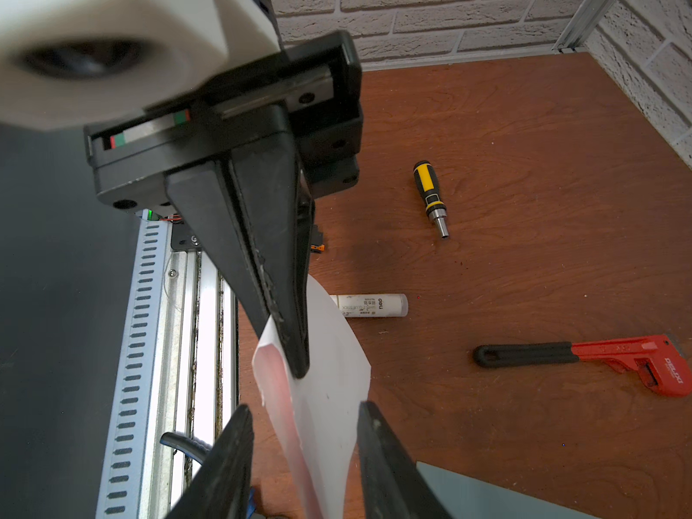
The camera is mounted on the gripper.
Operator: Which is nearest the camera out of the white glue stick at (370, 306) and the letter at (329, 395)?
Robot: the letter
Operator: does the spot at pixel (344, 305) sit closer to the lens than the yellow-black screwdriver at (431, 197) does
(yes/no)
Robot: yes
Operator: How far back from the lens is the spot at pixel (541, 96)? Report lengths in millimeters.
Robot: 585 millimetres
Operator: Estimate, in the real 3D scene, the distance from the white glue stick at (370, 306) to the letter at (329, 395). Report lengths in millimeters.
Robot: 227 millimetres
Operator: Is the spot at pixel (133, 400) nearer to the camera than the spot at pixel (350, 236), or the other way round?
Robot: the spot at pixel (133, 400)
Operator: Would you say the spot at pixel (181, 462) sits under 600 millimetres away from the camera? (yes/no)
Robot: yes
